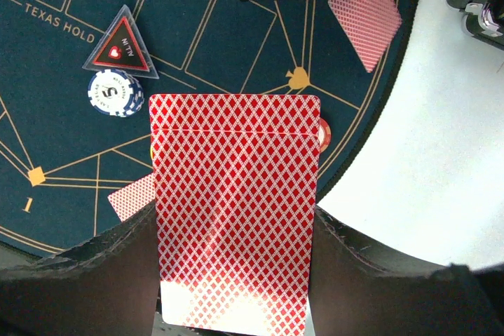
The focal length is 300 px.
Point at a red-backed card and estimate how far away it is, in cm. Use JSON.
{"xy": [236, 145], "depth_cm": 11.1}
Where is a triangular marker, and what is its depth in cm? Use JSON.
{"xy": [120, 52], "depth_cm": 28.5}
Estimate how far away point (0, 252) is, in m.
0.323
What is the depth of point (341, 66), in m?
0.301
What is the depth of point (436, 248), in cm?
33.7
